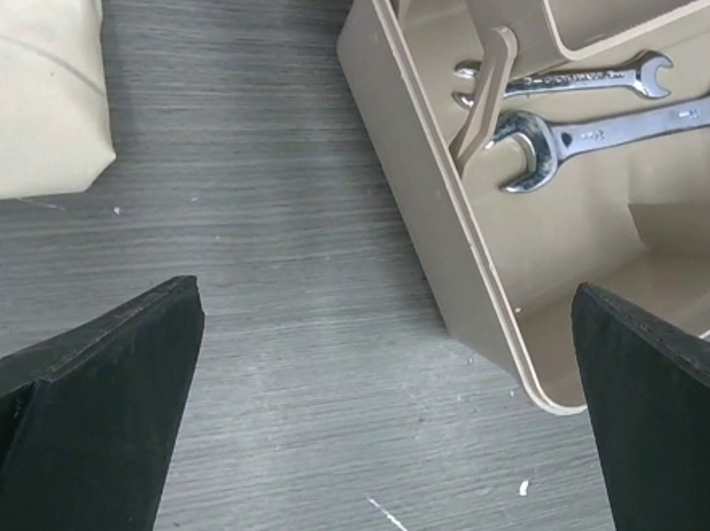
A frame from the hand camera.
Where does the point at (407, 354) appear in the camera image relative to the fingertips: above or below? In the camera image, the point at (407, 354) is below the fingertips.
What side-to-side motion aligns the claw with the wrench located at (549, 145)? The lateral offset of the wrench located at (549, 145) from the gripper fingertips is 9.3 centimeters to the right.
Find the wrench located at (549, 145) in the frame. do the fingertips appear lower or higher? The fingertips are lower in the frame.
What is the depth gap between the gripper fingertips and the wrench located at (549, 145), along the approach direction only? For the fingertips to be even with the wrench located at (549, 145), the arm must advance 19.1 centimeters.
